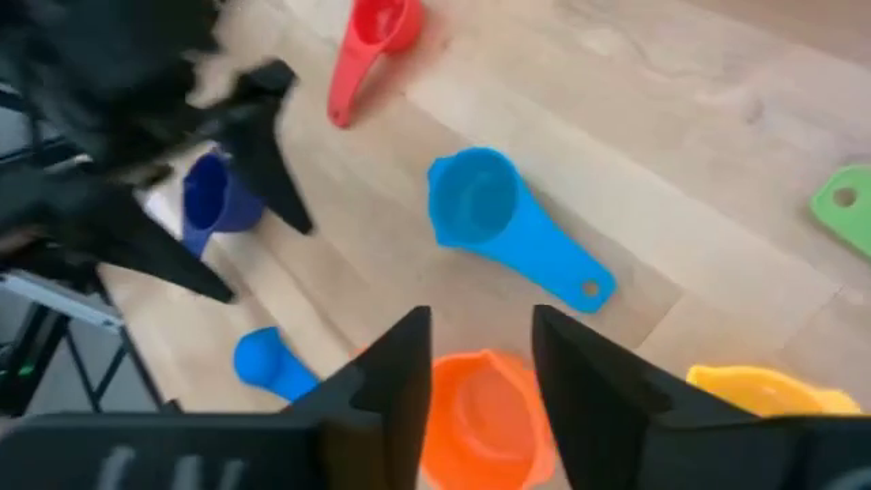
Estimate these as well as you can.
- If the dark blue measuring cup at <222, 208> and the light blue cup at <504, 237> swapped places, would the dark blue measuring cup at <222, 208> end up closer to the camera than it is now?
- Yes.
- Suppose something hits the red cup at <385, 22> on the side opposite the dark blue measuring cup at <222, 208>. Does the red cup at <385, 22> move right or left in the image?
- Left.
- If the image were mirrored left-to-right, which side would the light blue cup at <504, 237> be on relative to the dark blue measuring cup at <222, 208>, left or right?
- Left.
